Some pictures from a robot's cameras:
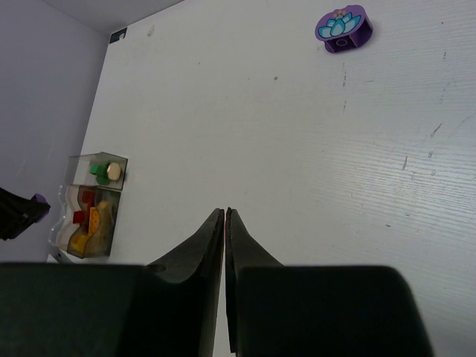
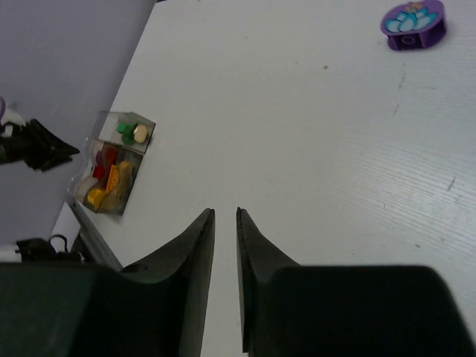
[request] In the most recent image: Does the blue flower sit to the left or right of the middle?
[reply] right
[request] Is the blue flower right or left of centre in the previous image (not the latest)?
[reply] right
